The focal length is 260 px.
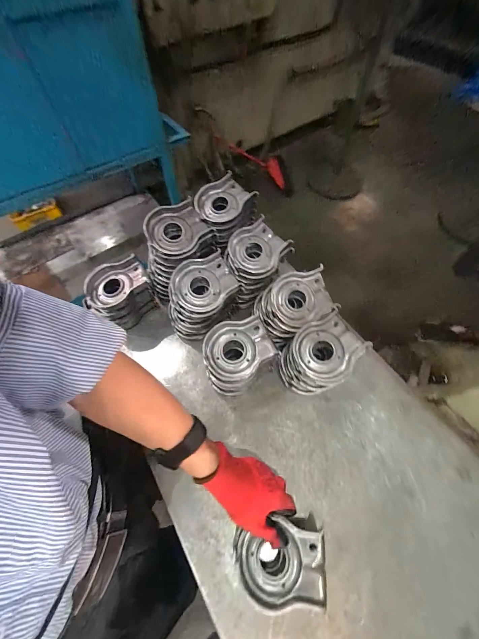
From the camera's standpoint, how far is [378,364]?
557 millimetres

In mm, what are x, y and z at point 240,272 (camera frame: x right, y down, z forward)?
(1, -97, 535)

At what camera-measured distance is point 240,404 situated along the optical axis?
0.516m

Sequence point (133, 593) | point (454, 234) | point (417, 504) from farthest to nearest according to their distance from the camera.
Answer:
point (454, 234) → point (417, 504) → point (133, 593)

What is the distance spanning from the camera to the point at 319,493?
1.456 ft

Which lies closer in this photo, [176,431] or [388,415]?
[176,431]

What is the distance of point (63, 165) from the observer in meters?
0.958

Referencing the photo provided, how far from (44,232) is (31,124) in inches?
35.52

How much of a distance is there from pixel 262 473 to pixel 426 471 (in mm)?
320

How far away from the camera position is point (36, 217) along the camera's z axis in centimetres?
159.7

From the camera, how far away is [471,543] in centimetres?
40.3

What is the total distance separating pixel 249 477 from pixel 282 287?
0.329 metres

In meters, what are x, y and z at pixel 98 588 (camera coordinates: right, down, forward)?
(-0.157, 0.301, 0.290)

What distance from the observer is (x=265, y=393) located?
523 millimetres

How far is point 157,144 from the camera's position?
1.014 metres

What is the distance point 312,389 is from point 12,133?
3.807ft

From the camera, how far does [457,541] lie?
0.406 m

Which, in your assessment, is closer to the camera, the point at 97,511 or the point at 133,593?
the point at 97,511

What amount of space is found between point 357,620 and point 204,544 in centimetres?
23.9

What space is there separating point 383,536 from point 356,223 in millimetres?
1788

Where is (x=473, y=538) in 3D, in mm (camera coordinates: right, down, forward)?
(366, 341, 406)

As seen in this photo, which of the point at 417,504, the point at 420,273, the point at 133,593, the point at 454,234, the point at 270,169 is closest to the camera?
the point at 133,593

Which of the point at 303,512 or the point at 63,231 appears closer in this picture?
the point at 303,512
